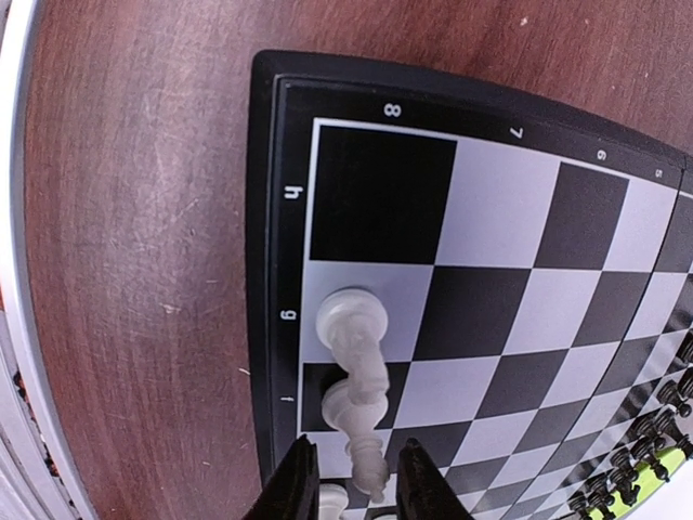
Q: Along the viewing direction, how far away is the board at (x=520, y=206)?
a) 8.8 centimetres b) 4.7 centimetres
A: a
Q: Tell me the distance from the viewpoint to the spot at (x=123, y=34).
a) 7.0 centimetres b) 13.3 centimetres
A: a
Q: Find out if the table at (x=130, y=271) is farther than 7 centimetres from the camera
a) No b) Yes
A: b
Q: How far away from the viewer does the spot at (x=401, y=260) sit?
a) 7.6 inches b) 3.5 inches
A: b
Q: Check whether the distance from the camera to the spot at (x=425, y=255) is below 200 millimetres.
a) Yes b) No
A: a
